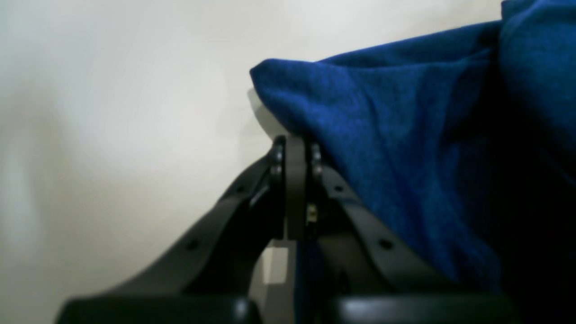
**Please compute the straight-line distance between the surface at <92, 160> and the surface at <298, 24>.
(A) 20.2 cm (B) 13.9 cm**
(B)

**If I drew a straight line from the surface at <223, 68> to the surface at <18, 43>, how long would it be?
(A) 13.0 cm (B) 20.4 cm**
(A)

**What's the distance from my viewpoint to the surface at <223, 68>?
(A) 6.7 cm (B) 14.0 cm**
(B)

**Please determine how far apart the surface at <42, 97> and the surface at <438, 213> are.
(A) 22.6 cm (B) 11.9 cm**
(A)

